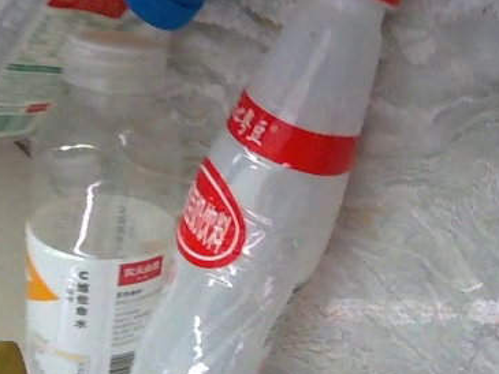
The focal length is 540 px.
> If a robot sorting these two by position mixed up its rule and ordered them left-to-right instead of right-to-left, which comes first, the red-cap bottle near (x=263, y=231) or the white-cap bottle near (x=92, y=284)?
The white-cap bottle
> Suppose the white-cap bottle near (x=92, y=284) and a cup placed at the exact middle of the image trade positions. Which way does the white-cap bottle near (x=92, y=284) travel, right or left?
Right
